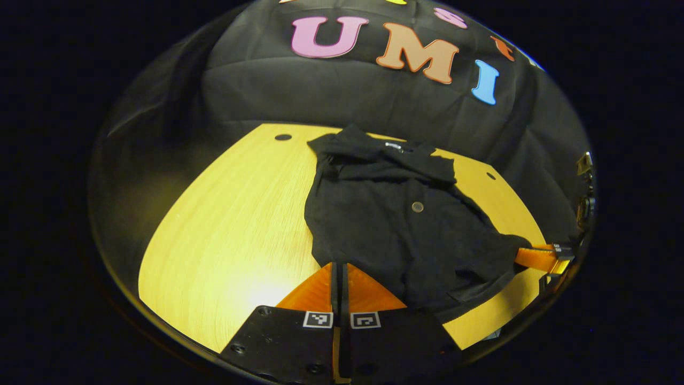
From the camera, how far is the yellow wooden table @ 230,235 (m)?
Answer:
0.200 metres
